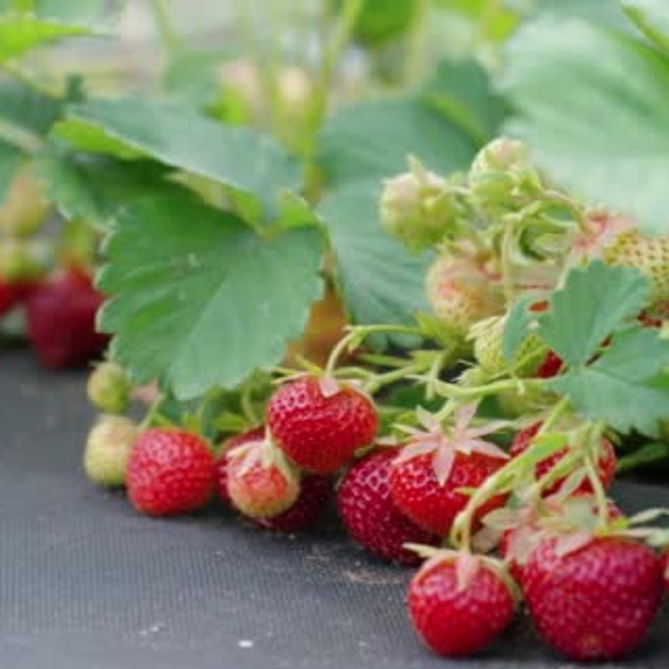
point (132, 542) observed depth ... 576 mm.
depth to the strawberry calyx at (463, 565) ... 497 mm.
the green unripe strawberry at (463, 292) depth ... 556 mm.
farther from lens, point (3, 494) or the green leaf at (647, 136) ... Point (3, 494).
